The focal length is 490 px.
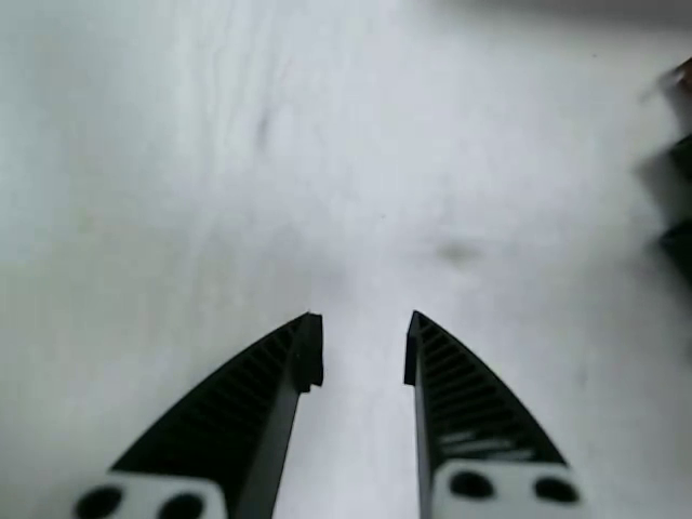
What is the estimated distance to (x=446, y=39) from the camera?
0.529 ft

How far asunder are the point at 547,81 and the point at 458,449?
12.6 centimetres

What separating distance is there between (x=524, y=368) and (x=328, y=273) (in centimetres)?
6.9

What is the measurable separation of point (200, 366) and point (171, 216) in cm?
5.0

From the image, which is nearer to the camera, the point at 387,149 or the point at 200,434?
the point at 200,434

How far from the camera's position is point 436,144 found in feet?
0.523

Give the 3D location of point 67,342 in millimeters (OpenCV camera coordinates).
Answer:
(-92, 27, 162)

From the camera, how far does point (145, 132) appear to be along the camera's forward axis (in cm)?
16.5

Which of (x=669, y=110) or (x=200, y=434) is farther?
(x=669, y=110)

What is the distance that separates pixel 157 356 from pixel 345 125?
0.098 m

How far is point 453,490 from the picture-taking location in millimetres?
74

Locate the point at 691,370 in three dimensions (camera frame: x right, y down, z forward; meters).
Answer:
(0.107, 0.034, 0.151)

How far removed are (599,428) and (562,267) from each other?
5.1 centimetres

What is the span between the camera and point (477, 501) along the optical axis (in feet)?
0.233

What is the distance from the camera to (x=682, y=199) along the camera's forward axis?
6.06 inches

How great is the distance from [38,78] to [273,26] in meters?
0.083

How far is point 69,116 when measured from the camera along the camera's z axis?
0.547 feet

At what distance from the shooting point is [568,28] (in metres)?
0.159

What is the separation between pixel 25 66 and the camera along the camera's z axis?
6.64 inches

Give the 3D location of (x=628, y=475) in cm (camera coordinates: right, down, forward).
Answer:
(8.7, 6.6, 15.0)

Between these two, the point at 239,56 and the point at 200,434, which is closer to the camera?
the point at 200,434
